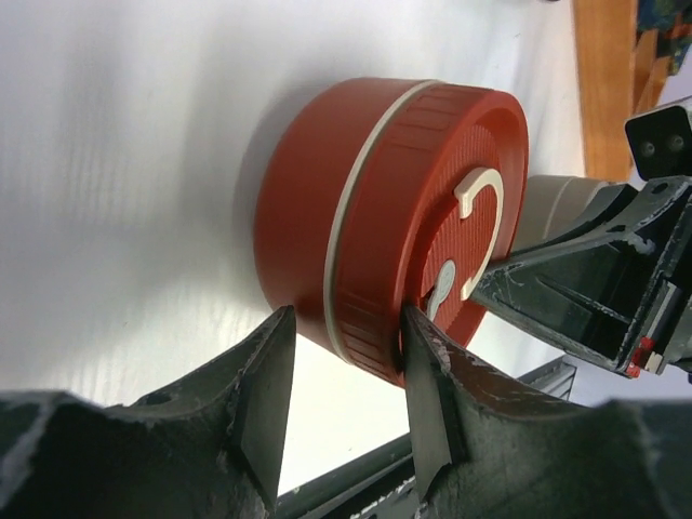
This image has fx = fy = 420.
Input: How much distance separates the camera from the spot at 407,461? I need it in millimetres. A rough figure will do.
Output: About 341 mm
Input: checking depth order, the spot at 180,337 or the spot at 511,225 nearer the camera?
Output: The spot at 180,337
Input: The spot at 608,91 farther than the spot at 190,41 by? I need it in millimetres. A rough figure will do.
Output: About 297 mm
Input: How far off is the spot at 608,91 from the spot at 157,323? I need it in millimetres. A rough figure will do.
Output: About 478 mm
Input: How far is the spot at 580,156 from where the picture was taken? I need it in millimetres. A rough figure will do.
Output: About 504 mm
